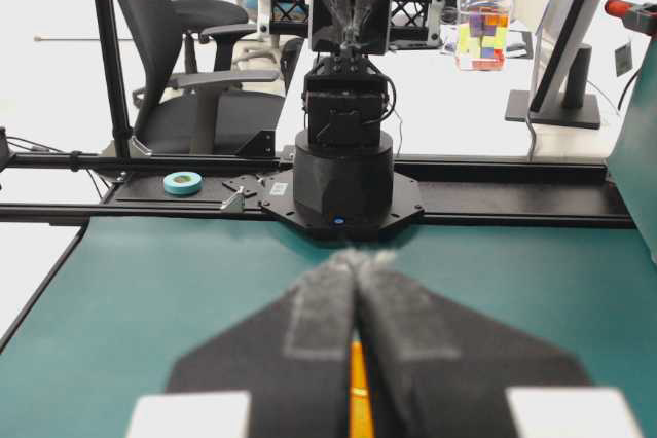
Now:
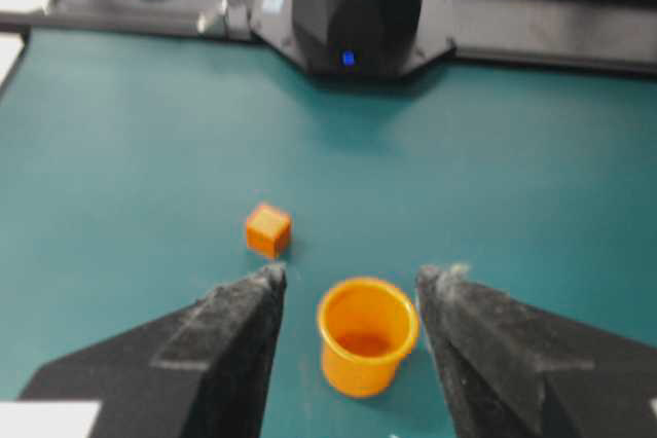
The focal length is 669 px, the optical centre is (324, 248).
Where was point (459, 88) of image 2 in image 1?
[427, 238]
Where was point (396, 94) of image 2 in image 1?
[377, 244]
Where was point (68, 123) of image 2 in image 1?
[115, 273]
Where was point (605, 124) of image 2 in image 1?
[546, 256]
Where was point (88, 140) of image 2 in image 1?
[131, 282]
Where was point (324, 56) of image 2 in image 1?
[320, 219]
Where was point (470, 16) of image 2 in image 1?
[434, 196]
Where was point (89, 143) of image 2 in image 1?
[131, 284]
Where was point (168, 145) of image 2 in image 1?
[194, 283]
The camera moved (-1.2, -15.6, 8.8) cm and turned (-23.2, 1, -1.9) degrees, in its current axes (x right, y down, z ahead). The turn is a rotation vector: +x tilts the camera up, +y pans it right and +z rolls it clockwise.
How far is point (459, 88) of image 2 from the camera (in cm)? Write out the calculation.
In image 1: (427, 238)
Lens distortion: small
Corrected for the turn = (427, 238) rotated by (23.2, -1, 1.9) degrees = (429, -46)
Shift in y = -46 - 88 = -134 px
Pixels from centre = -46 - 248 = -294 px
Depth = (focal length * move down - pixels from centre * move ahead) / shift = (669 * (-15.6) - (-294) * 8.8) / (-134) = (-10436.4 - (-2587.2)) / (-134) = -7849.2 / (-134) = 58.6 cm
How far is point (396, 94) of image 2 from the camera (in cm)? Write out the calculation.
In image 1: (377, 244)
Lens distortion: small
Corrected for the turn = (377, 244) rotated by (23.2, -1, 1.9) degrees = (374, -41)
Shift in y = -41 - 94 = -135 px
Pixels from centre = -41 - 248 = -289 px
Depth = (focal length * move down - pixels from centre * move ahead) / shift = (669 * (-15.6) - (-289) * 8.8) / (-135) = (-10436.4 - (-2543.2)) / (-135) = -7893.2 / (-135) = 58.5 cm
